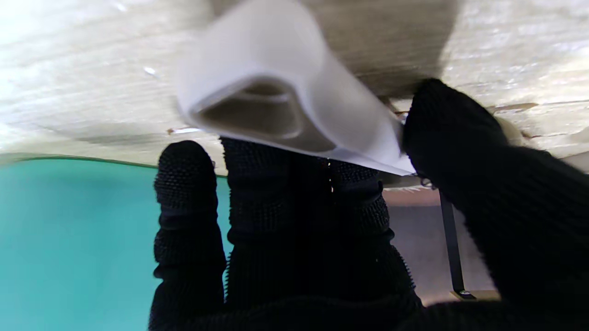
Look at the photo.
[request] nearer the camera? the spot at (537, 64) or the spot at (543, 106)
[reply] spot at (537, 64)
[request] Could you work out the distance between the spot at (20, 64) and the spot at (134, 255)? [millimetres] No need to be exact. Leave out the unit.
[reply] 127
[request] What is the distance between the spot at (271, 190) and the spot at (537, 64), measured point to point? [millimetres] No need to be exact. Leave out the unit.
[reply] 82
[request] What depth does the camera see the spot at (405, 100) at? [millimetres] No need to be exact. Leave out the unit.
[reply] 85
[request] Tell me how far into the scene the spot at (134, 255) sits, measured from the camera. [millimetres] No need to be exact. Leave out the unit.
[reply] 148
